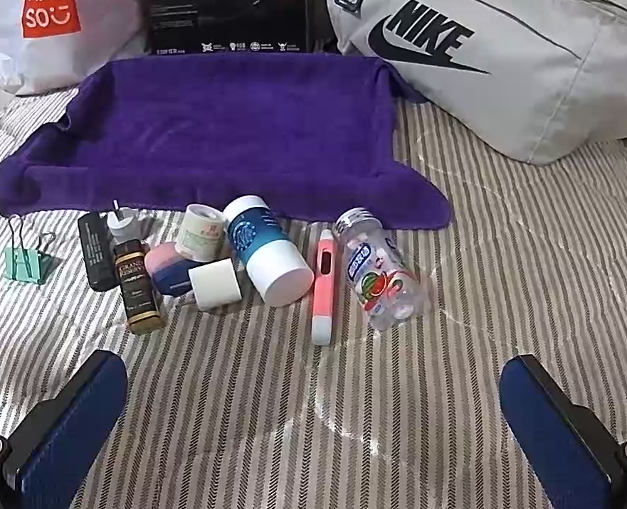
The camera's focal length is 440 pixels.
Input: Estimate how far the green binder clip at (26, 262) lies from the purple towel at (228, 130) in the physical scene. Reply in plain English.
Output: 22.1 centimetres or so.
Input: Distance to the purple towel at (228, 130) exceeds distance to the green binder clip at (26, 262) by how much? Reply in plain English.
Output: 10.6 centimetres farther.
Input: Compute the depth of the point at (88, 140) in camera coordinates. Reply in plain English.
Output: Roughly 40.3 centimetres.
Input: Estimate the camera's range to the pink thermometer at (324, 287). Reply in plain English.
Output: About 27.5 centimetres.
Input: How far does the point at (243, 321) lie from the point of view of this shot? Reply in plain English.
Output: Looks like 27.8 centimetres.
